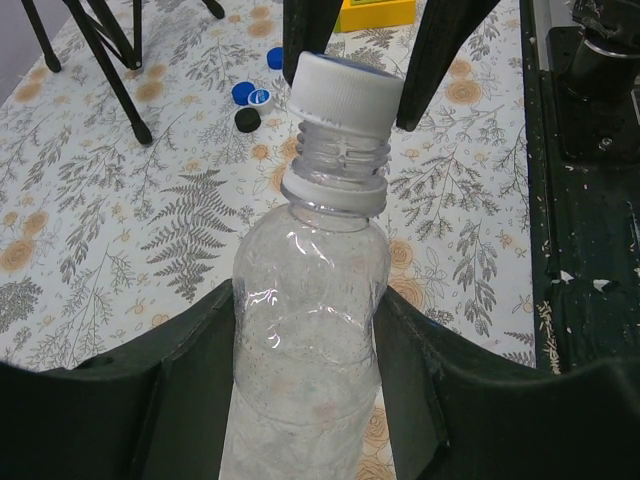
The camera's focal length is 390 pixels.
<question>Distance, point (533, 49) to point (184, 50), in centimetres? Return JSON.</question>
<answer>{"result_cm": 46.2}</answer>
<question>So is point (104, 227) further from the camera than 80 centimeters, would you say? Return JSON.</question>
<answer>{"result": false}</answer>
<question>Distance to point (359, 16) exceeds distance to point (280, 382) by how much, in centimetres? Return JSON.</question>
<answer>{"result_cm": 38.8}</answer>
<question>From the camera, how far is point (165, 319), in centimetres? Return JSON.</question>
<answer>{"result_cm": 36.4}</answer>
